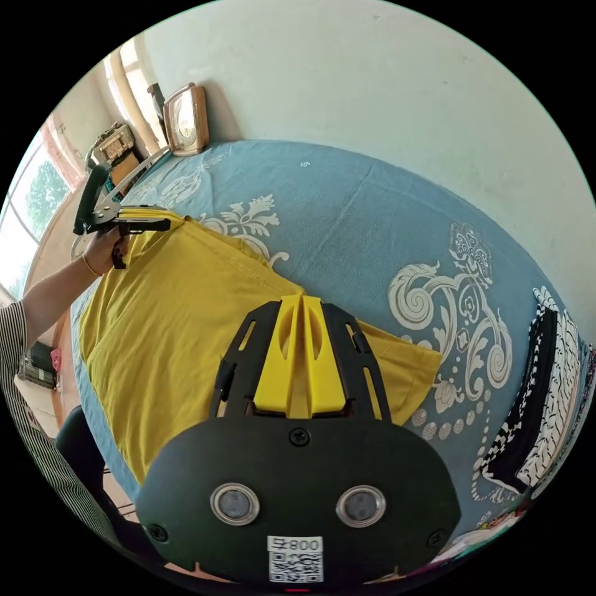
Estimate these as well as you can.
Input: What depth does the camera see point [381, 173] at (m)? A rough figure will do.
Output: approximately 0.36 meters
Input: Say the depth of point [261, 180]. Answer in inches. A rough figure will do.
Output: approximately 16 inches
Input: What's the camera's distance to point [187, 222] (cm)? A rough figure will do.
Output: approximately 39 centimeters
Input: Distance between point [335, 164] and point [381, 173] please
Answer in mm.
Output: approximately 128 millimeters
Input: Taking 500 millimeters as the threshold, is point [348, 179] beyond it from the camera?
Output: no
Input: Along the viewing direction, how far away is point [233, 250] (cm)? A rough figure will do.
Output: approximately 32 centimeters
